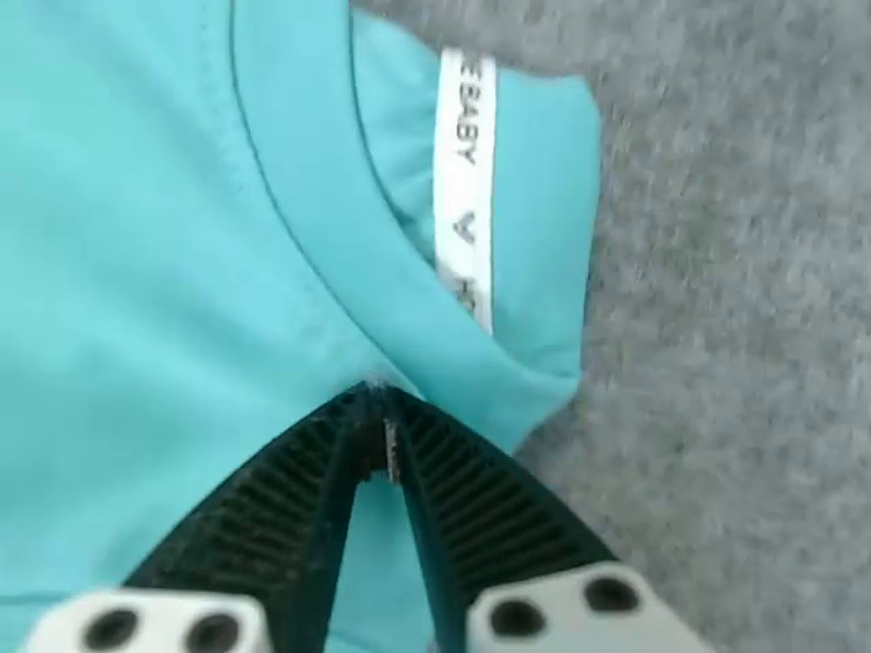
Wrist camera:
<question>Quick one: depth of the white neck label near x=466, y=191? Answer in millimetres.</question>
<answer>137 mm</answer>
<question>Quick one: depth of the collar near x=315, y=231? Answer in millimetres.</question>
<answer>135 mm</answer>
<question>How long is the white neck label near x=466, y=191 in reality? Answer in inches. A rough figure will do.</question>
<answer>2 in</answer>
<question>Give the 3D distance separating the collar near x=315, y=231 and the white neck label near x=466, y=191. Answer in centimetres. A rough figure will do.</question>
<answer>3 cm</answer>
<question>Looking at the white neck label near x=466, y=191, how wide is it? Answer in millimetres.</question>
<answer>13 mm</answer>
